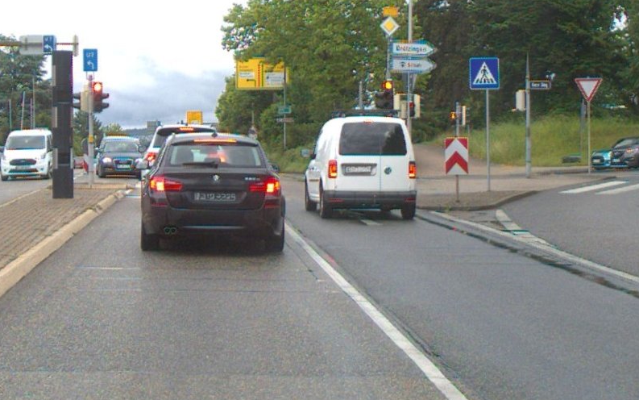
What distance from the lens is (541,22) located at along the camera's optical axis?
247 feet

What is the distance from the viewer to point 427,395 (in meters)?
7.70

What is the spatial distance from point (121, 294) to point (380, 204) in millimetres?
12524

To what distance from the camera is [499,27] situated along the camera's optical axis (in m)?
73.6

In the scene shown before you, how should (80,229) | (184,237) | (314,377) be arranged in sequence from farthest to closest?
(80,229) > (184,237) > (314,377)

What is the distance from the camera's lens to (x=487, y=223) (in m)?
22.6

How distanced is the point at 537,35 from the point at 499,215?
5126 cm

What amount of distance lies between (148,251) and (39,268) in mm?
2707

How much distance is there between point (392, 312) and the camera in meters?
11.4

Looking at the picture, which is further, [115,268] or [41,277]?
[115,268]

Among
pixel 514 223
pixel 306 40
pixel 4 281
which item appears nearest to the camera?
pixel 4 281

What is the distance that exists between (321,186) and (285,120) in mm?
52113

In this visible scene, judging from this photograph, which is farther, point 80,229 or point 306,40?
point 306,40

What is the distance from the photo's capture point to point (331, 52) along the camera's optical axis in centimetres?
6811

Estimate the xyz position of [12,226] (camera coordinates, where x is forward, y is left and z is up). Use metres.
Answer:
(18.69, 4.45, -0.36)

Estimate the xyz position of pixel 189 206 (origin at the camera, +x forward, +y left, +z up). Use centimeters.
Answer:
(1567, 157, -8)

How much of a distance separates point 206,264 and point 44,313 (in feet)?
14.7

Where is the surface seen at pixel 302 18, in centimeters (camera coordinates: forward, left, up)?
(6998, 90, 935)

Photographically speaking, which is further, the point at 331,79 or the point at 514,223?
the point at 331,79

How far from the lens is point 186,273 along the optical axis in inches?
547

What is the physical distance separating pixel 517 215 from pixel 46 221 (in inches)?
364

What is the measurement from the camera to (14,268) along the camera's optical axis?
13.1m

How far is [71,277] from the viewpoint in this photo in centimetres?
1341
